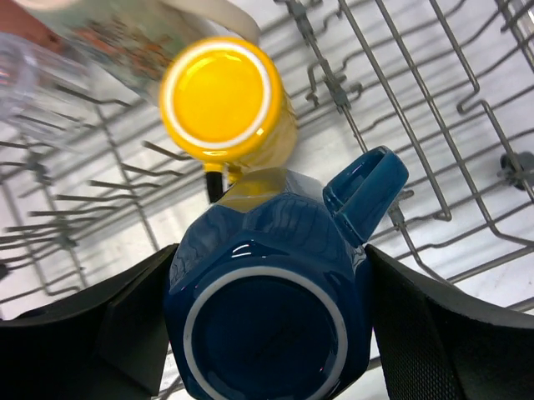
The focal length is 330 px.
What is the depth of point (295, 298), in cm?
9.6
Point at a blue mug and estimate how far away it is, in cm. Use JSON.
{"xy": [268, 304], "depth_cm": 9.7}
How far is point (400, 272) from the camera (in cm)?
10.3
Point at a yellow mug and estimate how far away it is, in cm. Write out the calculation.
Position in the image: (225, 106)
Edge pixels: (167, 130), (283, 87)
Size in the image = √((283 - 167)² + (130 - 87)²) = 124 px
True size ≈ 7.9 cm
Depth = focal length · true size / size in the image = 330 · 7.9 / 124 = 21.0 cm
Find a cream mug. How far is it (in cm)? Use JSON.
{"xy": [132, 37], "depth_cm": 20.1}
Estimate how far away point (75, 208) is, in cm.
36.8
